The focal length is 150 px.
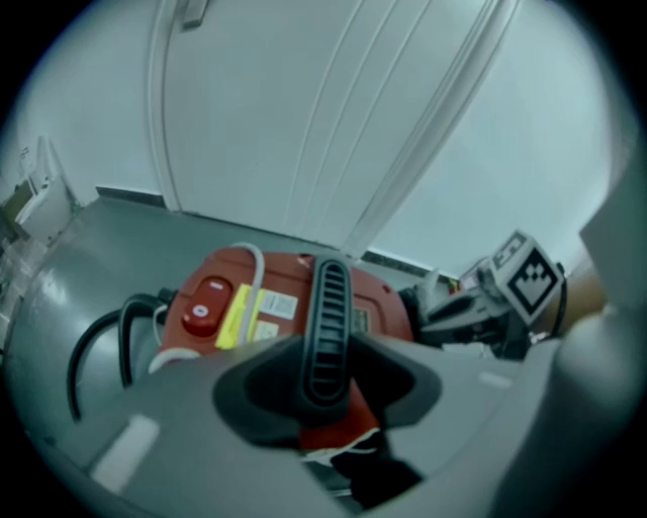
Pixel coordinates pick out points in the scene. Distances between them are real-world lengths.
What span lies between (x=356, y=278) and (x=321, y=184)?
0.496m

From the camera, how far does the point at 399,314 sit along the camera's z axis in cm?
14.5

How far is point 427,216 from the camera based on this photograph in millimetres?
619

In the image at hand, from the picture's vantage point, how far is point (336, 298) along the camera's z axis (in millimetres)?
113

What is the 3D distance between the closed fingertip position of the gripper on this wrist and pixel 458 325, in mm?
153

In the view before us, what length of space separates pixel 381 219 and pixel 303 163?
1.275ft

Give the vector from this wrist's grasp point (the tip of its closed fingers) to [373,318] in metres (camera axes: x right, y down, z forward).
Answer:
(0.037, 0.002, 0.026)

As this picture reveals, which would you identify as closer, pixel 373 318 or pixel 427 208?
pixel 373 318

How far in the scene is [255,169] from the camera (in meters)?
0.482

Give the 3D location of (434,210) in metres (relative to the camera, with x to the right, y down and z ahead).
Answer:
(0.493, -0.227, 0.595)

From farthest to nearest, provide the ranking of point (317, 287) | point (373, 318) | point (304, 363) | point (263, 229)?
point (263, 229), point (373, 318), point (317, 287), point (304, 363)

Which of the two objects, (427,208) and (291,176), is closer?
(291,176)

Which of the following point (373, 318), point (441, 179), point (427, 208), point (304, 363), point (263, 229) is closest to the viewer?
point (304, 363)

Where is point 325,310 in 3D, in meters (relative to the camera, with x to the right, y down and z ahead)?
(-0.001, 0.035, 0.103)

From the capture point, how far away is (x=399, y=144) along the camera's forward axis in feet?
1.345

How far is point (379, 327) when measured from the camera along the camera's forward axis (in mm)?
133

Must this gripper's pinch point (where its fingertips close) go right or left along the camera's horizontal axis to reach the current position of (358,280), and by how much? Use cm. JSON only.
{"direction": "right", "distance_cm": 2.5}

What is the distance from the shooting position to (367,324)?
132mm

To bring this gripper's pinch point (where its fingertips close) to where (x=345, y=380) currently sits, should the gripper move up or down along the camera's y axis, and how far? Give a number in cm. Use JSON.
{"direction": "down", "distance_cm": 2.5}

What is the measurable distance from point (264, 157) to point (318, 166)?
19.6 cm

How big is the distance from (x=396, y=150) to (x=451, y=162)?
237 millimetres

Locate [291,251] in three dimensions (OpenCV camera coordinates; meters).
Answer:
(-0.165, -0.042, 0.710)

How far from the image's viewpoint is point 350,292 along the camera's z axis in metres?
0.114

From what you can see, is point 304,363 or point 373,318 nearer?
point 304,363

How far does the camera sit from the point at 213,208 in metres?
0.603

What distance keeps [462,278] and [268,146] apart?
1.481 m

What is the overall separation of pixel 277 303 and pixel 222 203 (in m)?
0.692
